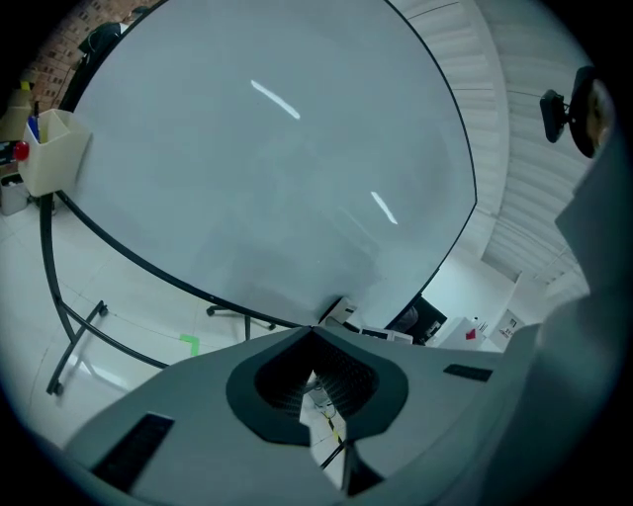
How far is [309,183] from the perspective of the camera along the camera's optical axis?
0.246 metres

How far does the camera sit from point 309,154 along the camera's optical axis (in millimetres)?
225

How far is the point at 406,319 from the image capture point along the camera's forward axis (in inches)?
46.69

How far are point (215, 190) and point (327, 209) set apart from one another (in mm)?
196

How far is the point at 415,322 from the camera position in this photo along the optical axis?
120.4 cm

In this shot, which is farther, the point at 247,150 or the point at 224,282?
the point at 224,282

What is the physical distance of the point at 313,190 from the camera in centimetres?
25.4

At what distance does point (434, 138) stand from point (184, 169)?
57.3 centimetres

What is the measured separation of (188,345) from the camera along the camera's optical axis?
0.732m

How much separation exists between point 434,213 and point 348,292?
14.95 inches

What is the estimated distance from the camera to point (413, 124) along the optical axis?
256 millimetres

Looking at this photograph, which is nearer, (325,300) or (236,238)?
(236,238)

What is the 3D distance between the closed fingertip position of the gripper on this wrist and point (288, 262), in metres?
0.198

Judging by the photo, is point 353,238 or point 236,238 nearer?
point 236,238

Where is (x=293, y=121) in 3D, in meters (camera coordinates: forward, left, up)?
(0.194, 0.029, 0.196)

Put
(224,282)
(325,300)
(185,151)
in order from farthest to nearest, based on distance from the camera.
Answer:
(325,300), (224,282), (185,151)

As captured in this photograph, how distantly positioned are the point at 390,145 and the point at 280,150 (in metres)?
0.230

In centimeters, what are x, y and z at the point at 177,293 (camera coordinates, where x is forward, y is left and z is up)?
(96.3, 111.0, -38.8)

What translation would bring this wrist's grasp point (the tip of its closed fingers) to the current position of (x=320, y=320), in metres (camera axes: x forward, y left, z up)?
(0.299, -0.018, -0.163)

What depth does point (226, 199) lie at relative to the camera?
21.2 centimetres

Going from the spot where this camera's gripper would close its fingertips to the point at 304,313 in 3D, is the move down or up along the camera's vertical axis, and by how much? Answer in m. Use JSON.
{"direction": "down", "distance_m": 0.128}

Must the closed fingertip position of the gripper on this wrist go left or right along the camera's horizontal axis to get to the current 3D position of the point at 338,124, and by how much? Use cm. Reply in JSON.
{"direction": "right", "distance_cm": 3.8}

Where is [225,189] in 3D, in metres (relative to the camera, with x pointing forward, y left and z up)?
(0.205, 0.134, 0.088)

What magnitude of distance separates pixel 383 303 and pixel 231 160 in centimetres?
60.7

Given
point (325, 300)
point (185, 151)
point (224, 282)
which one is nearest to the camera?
point (185, 151)

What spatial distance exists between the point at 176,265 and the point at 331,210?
31.1 centimetres

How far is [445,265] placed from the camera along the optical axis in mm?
2551
